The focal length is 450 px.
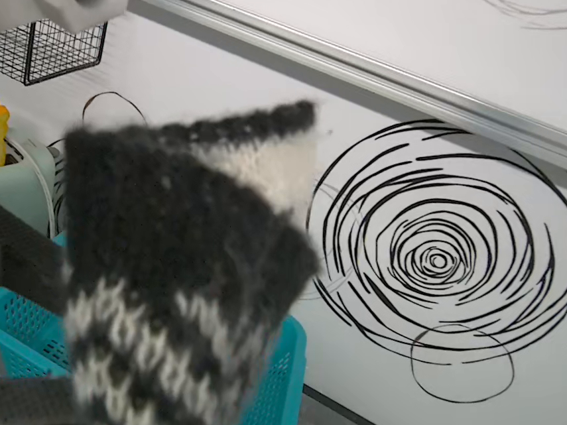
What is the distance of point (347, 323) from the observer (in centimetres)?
70.6

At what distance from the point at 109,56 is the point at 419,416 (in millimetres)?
675

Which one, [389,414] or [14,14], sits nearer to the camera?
[14,14]

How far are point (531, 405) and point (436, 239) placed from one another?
0.818 ft

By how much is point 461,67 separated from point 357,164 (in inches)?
5.78

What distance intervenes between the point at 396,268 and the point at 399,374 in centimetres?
15.9

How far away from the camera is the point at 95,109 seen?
25.47 inches

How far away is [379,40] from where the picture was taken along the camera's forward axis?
548 millimetres

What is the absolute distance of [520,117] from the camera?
0.554 metres

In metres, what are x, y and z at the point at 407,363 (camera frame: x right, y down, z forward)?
(0.165, 0.201, 0.709)

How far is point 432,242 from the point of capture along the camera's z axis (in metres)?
0.642

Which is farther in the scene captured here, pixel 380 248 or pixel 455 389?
pixel 455 389

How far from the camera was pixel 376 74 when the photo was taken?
54.5 cm

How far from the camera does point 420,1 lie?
527 mm

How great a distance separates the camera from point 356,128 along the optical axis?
598 mm

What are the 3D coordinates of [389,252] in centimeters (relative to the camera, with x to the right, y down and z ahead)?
(13.1, 4.9, 65.7)

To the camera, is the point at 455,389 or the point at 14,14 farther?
the point at 455,389
